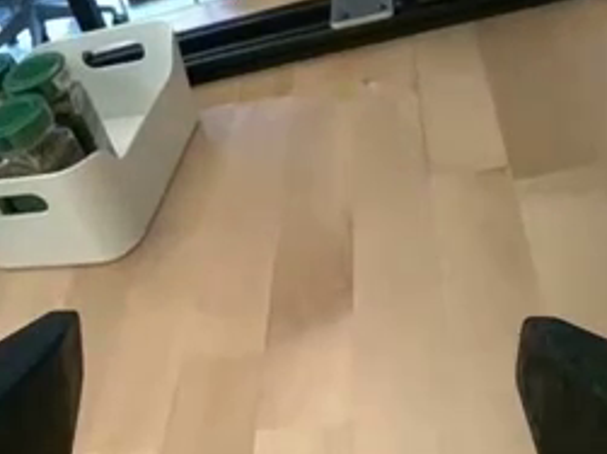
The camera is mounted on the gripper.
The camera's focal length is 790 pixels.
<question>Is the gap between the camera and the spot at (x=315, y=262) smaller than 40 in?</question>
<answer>yes</answer>
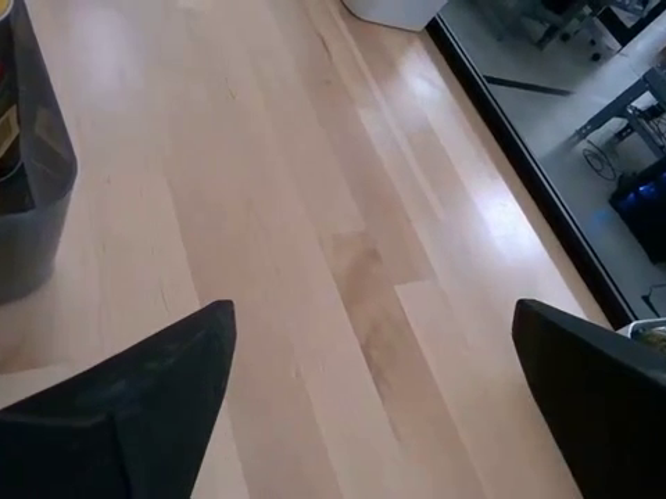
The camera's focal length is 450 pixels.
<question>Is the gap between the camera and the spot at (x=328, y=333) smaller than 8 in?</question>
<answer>no</answer>
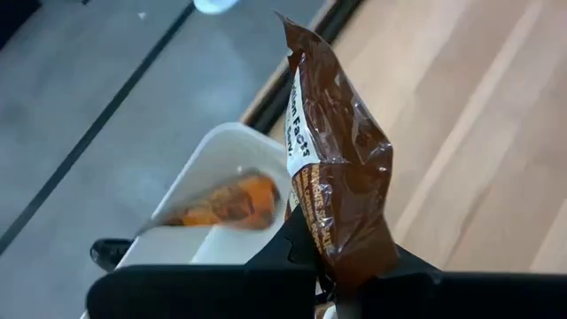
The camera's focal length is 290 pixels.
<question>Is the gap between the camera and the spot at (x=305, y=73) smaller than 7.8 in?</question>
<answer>yes</answer>
